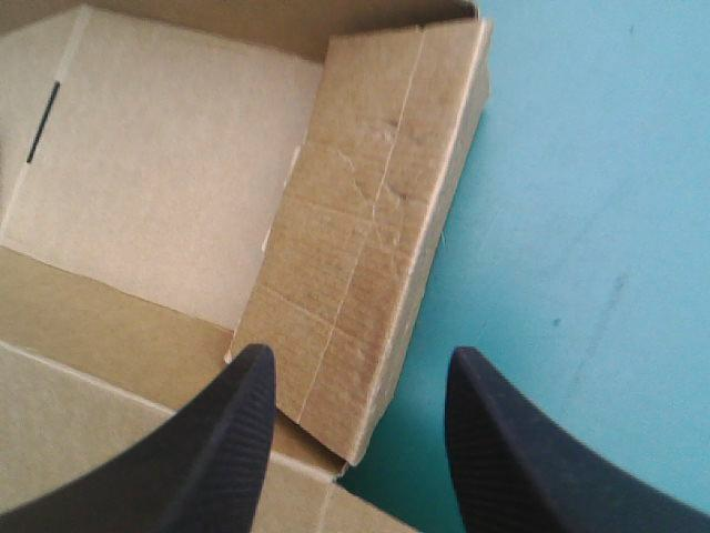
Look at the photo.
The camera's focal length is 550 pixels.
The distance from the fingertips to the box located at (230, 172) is 237 mm.
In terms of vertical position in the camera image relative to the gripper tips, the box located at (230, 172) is further up.
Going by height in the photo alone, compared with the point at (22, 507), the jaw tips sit higher.
